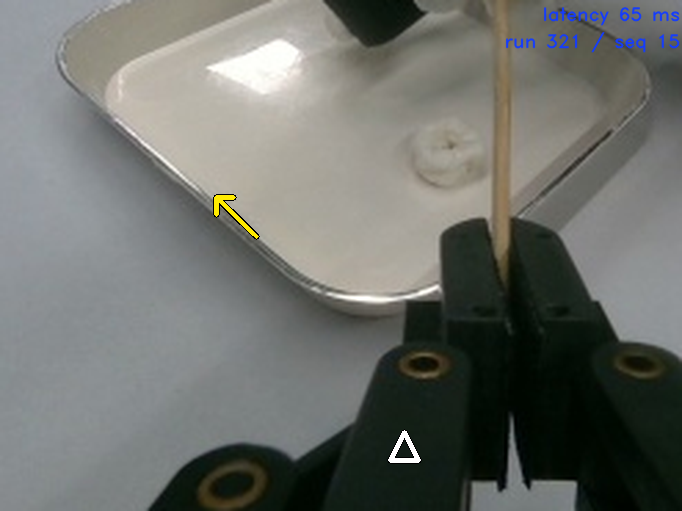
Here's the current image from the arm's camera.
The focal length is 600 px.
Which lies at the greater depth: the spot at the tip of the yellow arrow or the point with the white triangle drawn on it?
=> the spot at the tip of the yellow arrow
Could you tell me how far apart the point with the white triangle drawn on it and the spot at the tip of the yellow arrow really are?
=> 13.4 cm
